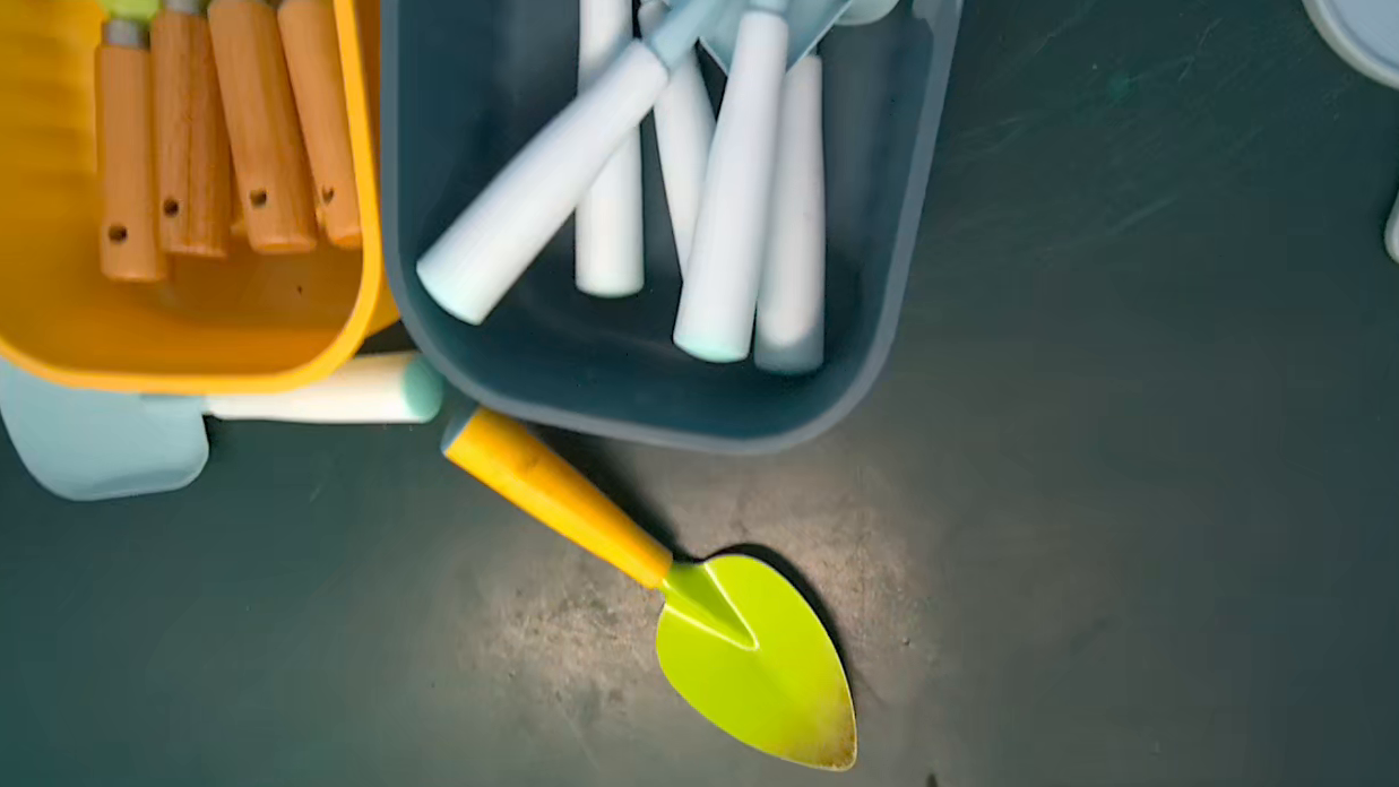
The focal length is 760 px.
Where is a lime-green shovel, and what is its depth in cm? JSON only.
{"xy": [748, 656], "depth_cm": 33.6}
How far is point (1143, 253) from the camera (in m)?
0.283
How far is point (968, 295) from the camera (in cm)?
29.2
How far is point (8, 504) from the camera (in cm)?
35.5
